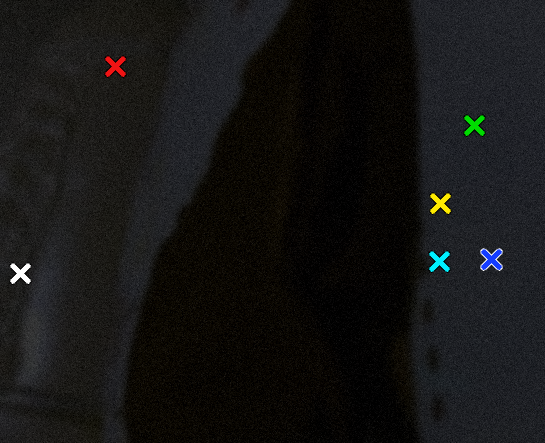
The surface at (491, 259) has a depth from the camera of 9.1 centimetres.
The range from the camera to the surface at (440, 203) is 11.2 centimetres.
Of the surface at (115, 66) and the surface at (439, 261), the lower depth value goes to the surface at (439, 261).
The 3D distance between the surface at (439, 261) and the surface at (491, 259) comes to 1.7 centimetres.
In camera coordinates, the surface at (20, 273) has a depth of 111.3 centimetres.
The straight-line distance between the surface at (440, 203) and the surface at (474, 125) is 2.3 centimetres.
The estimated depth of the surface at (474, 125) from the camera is 10.7 centimetres.
